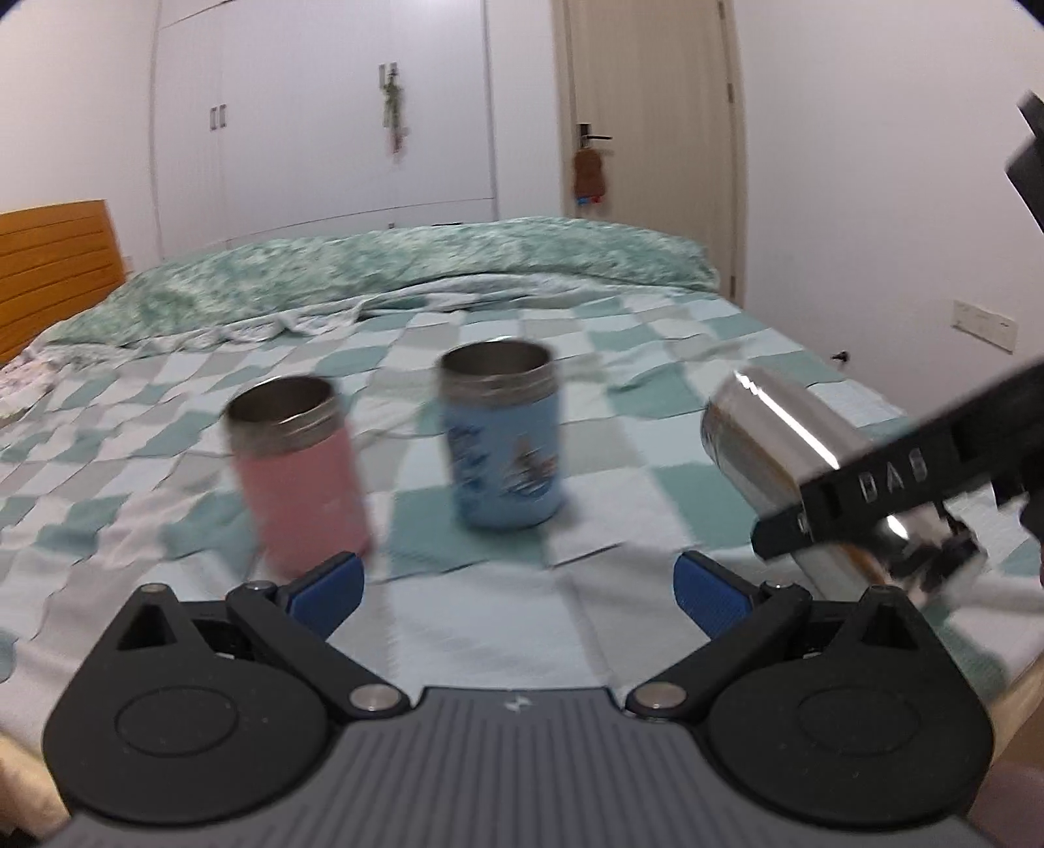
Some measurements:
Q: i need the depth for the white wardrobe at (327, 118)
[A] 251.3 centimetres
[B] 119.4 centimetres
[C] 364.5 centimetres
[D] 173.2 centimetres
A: D
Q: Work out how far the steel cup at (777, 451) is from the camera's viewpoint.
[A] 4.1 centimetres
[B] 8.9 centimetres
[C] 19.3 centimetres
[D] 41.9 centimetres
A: C
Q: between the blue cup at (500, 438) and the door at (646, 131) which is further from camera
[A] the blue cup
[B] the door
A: B
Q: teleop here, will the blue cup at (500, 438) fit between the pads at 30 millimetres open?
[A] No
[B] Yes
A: A
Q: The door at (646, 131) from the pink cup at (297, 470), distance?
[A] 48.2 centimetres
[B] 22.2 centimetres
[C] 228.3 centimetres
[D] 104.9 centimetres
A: C
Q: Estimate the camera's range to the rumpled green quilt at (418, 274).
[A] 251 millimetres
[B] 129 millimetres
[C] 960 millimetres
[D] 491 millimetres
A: C
